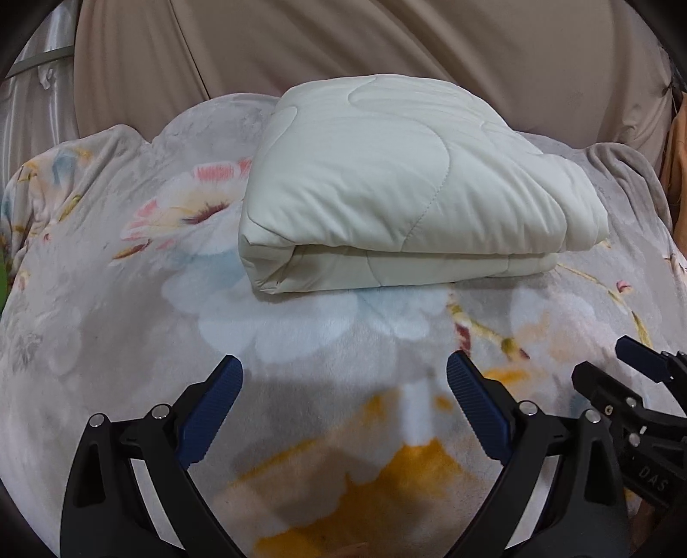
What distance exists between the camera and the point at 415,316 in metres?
0.153

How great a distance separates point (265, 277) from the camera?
14.4 cm

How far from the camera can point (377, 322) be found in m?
0.151

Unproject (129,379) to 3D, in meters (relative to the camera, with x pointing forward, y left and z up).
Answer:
(0.116, 0.130, -0.061)

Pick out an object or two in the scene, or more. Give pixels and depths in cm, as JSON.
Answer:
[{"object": "cream quilted comforter", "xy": [399, 184], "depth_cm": 10.8}, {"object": "grey floral blanket", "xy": [128, 309], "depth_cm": 15.7}]

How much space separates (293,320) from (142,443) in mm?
111

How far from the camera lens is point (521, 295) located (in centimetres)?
16.5

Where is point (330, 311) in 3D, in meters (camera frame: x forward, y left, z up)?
(0.157, 0.006, -0.018)

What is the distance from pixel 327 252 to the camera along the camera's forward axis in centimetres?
14.2

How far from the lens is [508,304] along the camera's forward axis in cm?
15.9

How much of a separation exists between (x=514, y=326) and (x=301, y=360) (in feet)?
0.446

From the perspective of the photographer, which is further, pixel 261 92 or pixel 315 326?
pixel 261 92

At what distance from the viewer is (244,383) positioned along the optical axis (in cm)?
12.3

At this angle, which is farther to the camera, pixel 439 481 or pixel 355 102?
pixel 355 102

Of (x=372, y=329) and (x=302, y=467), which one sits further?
(x=372, y=329)

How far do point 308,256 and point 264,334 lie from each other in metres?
0.051

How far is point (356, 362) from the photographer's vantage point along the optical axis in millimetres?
133

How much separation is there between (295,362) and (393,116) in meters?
0.146
